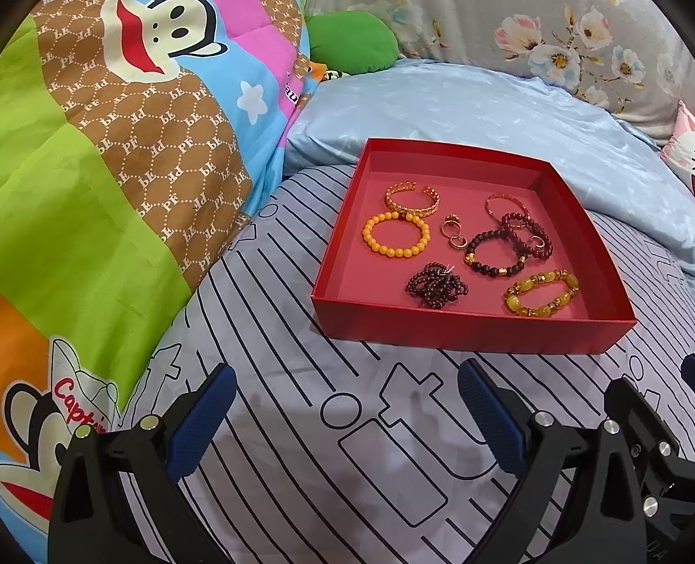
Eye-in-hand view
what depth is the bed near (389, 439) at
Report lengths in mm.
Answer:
Its depth is about 148 millimeters.
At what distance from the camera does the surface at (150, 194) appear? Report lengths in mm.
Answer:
Roughly 204 millimeters.
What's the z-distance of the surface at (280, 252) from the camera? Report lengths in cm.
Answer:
Close to 26 centimeters.
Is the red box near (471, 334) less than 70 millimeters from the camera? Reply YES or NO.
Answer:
NO
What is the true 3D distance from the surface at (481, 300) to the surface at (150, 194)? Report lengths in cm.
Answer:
Close to 31 centimeters.
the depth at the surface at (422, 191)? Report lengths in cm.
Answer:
It's roughly 30 centimeters from the lens.
